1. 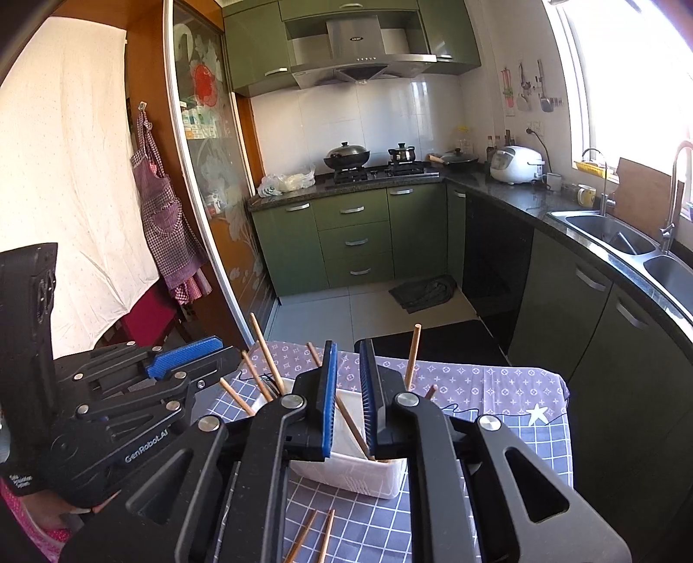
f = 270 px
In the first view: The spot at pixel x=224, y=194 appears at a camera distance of 1.32 m.
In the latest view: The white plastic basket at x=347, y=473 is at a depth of 0.20 m.
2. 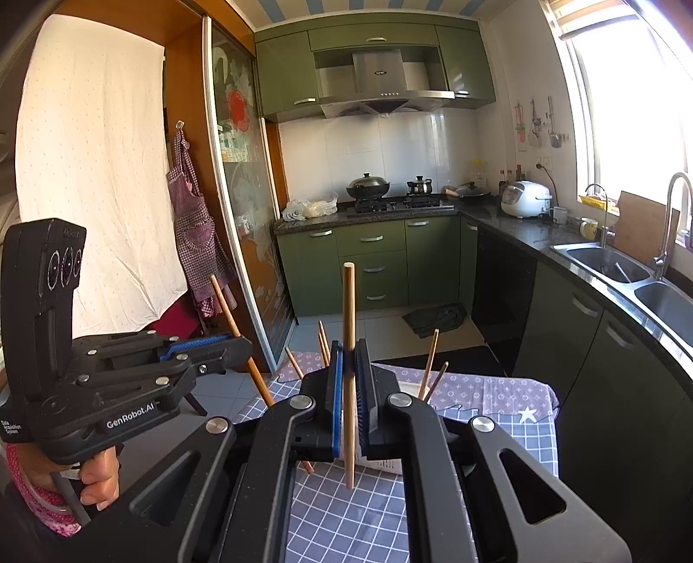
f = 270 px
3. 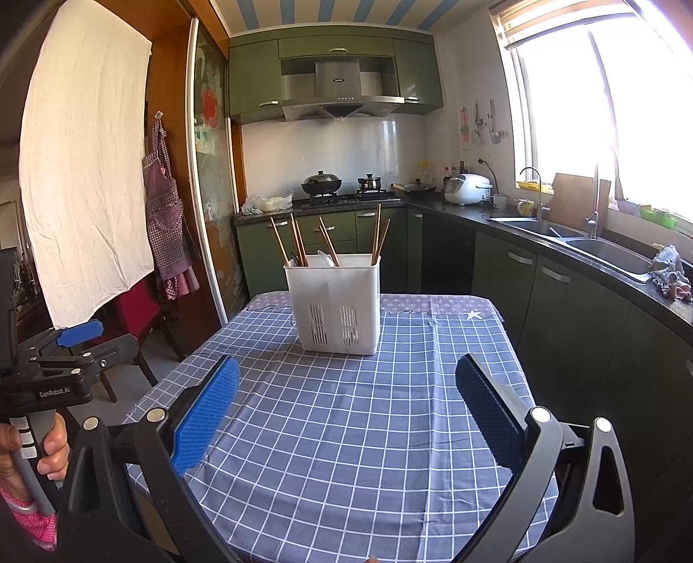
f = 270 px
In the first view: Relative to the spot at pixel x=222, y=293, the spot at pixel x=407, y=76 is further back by 0.31 m.
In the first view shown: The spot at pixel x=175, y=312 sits 1.34 m from the camera.
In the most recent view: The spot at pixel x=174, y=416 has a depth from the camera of 0.07 m.
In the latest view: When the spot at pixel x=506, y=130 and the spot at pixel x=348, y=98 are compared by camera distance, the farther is the spot at pixel x=348, y=98.
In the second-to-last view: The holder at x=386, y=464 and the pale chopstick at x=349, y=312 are 0.32 m apart.
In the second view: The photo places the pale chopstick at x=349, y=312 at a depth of 0.12 m.
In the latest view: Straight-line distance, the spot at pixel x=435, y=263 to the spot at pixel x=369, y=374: 1.36 m.
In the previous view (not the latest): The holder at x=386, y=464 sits 0.32 m from the camera.
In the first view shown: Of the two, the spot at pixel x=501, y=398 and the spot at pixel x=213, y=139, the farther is the spot at pixel x=213, y=139.
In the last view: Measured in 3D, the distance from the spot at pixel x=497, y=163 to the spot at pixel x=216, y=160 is 1.92 m.
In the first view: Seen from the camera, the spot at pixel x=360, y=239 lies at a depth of 1.74 m.
